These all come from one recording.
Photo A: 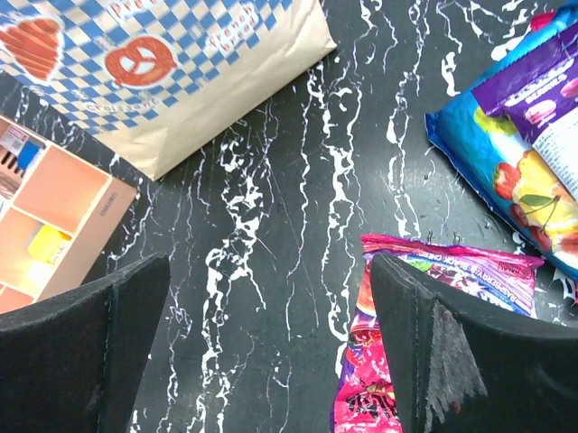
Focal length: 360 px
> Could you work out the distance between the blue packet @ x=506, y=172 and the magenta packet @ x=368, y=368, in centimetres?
17.5 centimeters
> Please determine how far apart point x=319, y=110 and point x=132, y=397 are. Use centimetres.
34.7 centimeters
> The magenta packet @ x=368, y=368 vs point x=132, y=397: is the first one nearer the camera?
No
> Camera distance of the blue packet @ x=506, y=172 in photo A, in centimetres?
26.0 centimeters
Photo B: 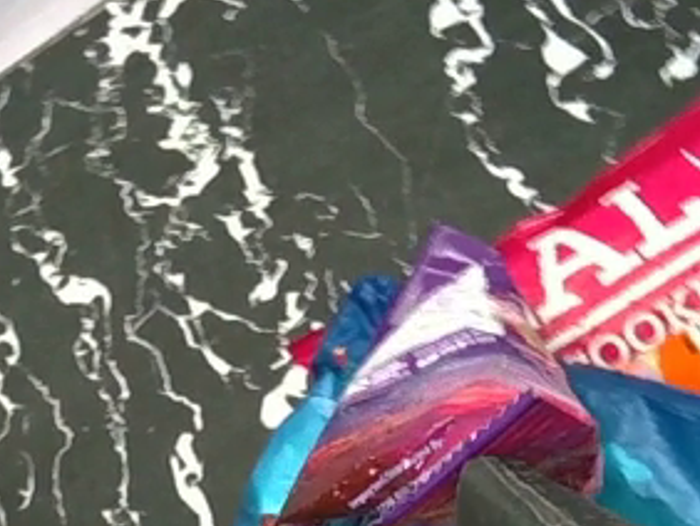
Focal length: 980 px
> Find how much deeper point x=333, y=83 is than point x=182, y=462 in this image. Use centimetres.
6.7 centimeters
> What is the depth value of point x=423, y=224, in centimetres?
42.0 centimeters
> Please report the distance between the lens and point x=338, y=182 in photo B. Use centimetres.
44.7 centimeters
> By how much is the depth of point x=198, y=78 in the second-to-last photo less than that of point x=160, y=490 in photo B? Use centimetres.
7.9 centimeters
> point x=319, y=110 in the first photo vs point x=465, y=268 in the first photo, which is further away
Point x=319, y=110 in the first photo
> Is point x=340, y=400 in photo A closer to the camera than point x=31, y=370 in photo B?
Yes
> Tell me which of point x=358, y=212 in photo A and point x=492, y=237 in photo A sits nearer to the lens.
Point x=492, y=237 in photo A
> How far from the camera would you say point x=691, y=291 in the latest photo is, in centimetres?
31.0 centimeters
